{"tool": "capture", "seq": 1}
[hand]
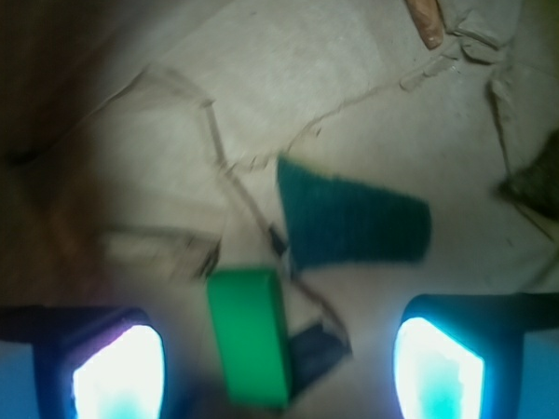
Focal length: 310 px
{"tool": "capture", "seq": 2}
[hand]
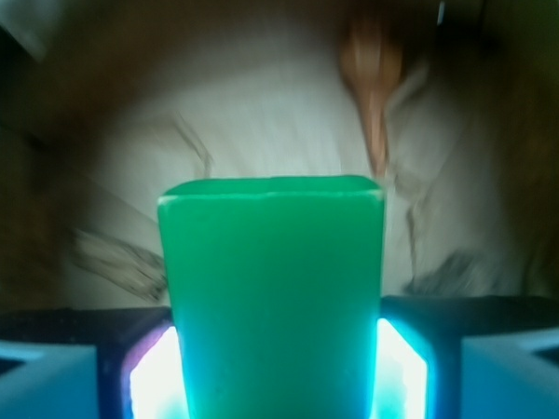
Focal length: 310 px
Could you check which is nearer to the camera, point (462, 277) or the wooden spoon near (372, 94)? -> point (462, 277)
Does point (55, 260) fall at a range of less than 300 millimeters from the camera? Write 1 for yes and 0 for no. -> 1
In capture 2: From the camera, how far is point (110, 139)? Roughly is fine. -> 166 millimeters
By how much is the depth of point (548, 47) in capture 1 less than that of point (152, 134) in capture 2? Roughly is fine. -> 61 millimeters
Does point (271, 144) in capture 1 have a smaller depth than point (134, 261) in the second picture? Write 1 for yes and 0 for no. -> 1
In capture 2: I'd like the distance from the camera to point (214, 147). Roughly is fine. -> 169 millimeters
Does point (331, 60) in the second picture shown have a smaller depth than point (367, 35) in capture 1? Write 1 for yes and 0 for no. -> 0
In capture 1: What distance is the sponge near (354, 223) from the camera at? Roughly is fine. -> 107 millimeters
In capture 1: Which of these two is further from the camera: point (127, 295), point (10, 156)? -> point (127, 295)
